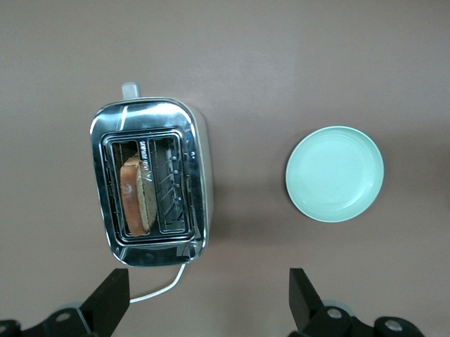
planar gripper move to the toaster located at [150, 149] = 10 centimetres left, 7 centimetres up
fingers to the toaster located at [150, 149] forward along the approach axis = 22 centimetres
